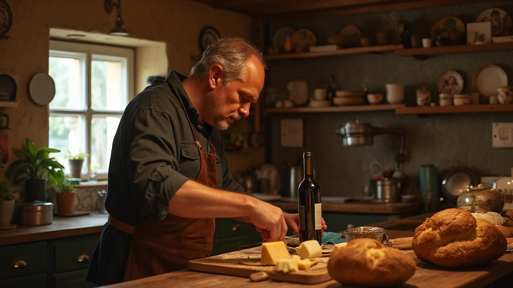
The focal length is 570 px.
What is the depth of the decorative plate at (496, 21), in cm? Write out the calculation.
Opposite edges: (476, 21), (511, 21)
Actual size ≈ 26.2 cm
Apparent size = 511 - 476 = 35 px
Distance = focal length · actual size / apparent size = 570 · 26.2 / 35 = 426.7 cm
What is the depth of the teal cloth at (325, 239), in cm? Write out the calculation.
Opposite edges: (285, 238), (341, 235)
Actual size ≈ 22.2 cm
Apparent size = √((341 - 285)² + (238 - 235)²) = 56 px
Distance = focal length · actual size / apparent size = 570 · 22.2 / 56 = 226.0 cm
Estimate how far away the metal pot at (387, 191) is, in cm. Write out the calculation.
Opposite edges: (375, 187), (400, 187)
Actual size ≈ 19.0 cm
Apparent size = 400 - 375 = 25 px
Distance = focal length · actual size / apparent size = 570 · 19.0 / 25 = 433.2 cm
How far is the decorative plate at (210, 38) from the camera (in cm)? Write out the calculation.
Opposite edges: (199, 47), (218, 31)
Actual size ≈ 20.9 cm
Apparent size = √((218 - 199)² + (47 - 31)²) = 25 px
Distance = focal length · actual size / apparent size = 570 · 20.9 / 25 = 476.5 cm
